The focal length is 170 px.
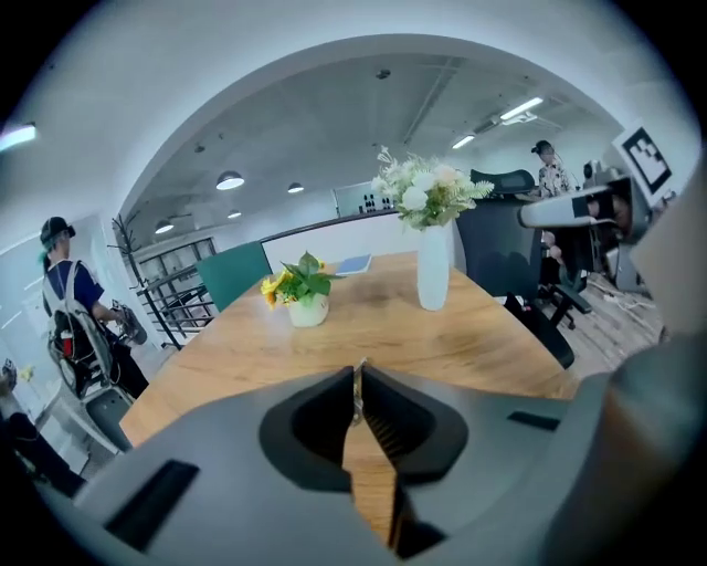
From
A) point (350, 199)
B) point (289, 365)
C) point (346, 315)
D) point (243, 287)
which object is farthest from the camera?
point (350, 199)

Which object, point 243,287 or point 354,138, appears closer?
point 243,287

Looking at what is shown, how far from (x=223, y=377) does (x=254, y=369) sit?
0.282ft

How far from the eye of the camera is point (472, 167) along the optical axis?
4.09 m

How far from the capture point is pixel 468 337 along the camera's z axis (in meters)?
0.29

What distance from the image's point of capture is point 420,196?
239mm

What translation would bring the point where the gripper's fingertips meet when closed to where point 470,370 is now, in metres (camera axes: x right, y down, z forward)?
(0.185, 0.093, 0.117)

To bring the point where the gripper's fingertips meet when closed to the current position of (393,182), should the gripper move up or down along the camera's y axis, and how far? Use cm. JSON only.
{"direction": "up", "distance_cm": 23.7}

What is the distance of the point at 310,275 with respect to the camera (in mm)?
400

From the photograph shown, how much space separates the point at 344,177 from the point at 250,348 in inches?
227.81

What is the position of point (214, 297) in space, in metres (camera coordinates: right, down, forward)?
(-1.140, 0.117, 1.127)

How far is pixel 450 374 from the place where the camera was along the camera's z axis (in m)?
0.23

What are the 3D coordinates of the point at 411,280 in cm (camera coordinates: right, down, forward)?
(20.0, -1.2, 56.5)

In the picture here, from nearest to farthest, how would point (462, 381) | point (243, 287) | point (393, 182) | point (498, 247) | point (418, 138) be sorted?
point (462, 381)
point (393, 182)
point (498, 247)
point (243, 287)
point (418, 138)

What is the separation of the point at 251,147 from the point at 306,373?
15.229 feet

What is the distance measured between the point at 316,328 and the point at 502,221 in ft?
3.28

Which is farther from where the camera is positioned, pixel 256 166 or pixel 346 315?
pixel 256 166

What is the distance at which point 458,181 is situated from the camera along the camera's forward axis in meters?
0.25

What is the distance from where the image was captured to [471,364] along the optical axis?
237mm

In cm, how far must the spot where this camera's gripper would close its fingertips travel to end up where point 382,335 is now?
25.9

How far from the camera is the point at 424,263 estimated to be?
0.35 meters

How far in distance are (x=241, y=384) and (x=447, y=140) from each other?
6.73 m

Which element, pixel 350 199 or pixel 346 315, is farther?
pixel 350 199

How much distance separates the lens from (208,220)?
12.299 feet

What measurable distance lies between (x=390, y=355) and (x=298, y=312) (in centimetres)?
24.6

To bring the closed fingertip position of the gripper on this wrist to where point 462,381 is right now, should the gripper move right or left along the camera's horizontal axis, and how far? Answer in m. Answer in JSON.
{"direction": "right", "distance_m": 0.163}

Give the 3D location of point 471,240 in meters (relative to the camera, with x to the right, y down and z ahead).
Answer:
(0.602, -0.223, 0.744)
